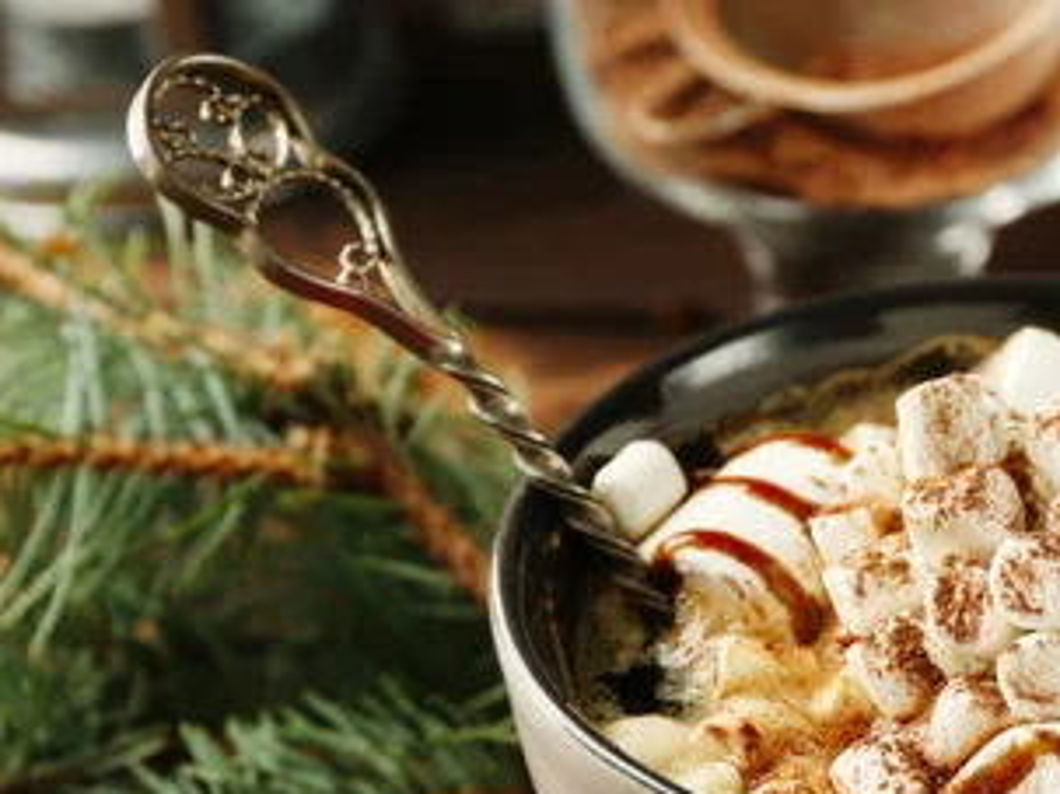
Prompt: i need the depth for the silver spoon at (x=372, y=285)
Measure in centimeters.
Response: 44.2 cm.

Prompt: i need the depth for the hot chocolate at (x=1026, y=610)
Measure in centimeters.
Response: 40.8 cm.

